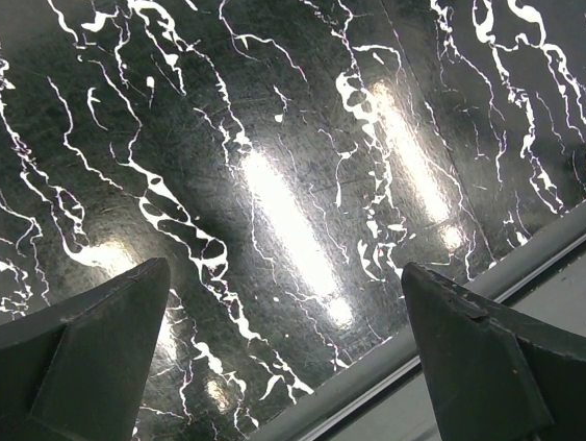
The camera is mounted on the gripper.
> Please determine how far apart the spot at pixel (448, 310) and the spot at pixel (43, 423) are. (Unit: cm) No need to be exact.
Straight line: 10 cm.
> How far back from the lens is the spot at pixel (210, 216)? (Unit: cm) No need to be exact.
It's 29 cm away.
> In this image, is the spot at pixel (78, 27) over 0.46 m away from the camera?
no
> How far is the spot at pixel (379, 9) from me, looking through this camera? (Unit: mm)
304 mm or so.
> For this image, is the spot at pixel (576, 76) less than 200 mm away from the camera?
no
